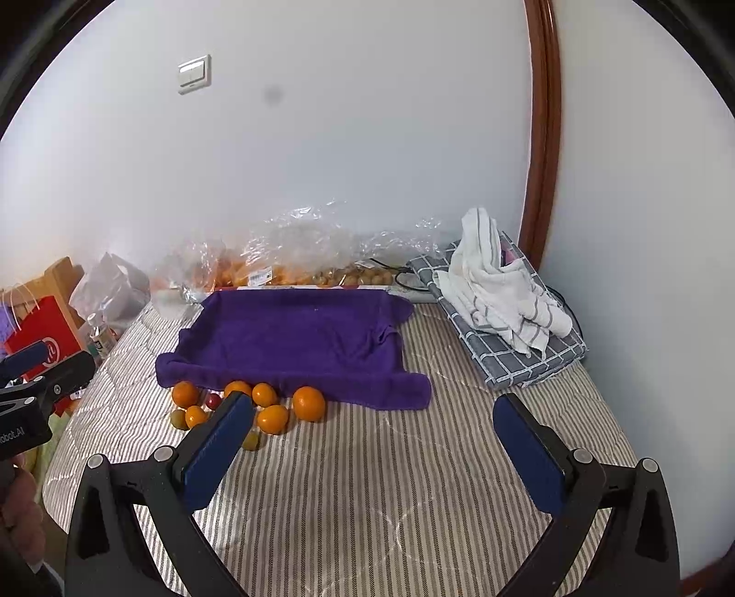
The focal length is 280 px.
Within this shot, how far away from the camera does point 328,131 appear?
49.5 cm

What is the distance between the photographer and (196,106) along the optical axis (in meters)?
0.416

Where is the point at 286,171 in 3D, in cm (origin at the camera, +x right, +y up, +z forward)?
(-18.4, 30.1, 53.5)

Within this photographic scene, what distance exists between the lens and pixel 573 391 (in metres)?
0.344

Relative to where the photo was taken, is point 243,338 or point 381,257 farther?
point 381,257

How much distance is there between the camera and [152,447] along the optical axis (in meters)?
0.253

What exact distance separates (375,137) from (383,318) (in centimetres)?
38.1

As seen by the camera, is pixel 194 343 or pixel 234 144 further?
pixel 234 144

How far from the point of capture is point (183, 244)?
534 millimetres

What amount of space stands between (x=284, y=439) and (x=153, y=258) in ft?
2.202

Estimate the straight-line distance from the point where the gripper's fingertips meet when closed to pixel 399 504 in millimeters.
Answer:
190

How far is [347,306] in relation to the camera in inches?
19.57

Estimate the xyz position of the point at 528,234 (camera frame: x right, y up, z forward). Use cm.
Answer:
(38.8, 19.3, 61.2)

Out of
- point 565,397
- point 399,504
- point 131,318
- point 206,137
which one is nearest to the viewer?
point 399,504

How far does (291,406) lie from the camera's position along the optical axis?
1.110 feet

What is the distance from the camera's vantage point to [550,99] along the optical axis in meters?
0.407

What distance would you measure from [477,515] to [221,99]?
0.824 m

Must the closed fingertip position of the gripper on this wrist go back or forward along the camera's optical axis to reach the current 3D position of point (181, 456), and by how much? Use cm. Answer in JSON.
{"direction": "back", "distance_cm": 6.7}

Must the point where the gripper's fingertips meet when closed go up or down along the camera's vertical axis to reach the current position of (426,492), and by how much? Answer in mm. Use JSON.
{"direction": "down", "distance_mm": 149}

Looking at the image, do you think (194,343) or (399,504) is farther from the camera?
(194,343)

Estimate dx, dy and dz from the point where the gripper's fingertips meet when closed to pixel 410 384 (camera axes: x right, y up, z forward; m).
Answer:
(0.045, -0.052, 0.209)

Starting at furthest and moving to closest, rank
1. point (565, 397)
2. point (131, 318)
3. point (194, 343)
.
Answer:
point (131, 318) → point (194, 343) → point (565, 397)

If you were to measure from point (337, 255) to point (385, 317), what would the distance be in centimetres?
19.2

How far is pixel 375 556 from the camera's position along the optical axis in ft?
0.621

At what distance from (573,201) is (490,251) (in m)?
0.289

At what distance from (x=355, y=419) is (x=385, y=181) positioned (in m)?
0.477

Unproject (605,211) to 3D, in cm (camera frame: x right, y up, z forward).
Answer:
(44.3, 19.3, 37.6)
